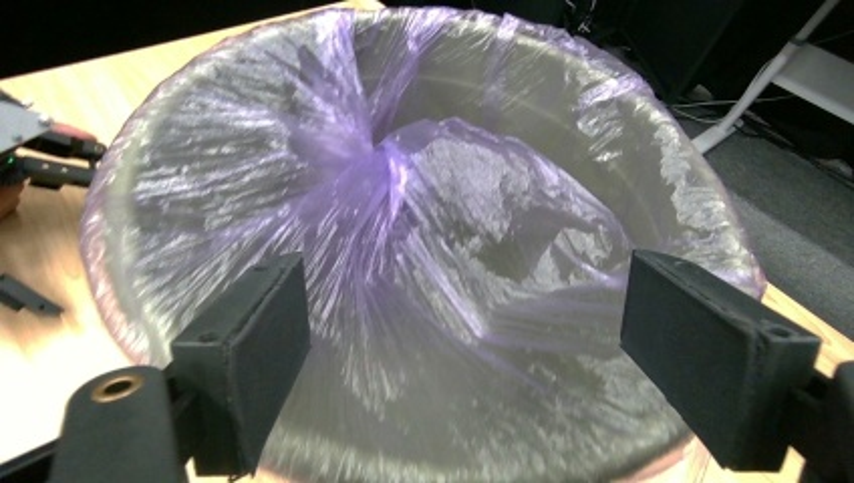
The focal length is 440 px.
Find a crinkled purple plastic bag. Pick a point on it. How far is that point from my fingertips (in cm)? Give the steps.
Where the fingertips would meet: at (460, 266), depth ≈ 11.2 cm
Crinkled purple plastic bag: at (423, 232), depth ≈ 16.4 cm
Forward = object depth - fingertip depth = 16.4 - 11.2 = 5.2 cm
Right of the fingertips ≈ -1.0 cm
Down from the fingertips ≈ -1.0 cm
Total distance = sqrt(forward^2 + right^2 + down^2) = sqrt(5.2^2 + (-1.0)^2 + (-1.0)^2) = 5.4 cm
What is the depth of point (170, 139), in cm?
13.9
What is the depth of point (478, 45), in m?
0.216
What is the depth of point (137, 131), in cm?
13.7
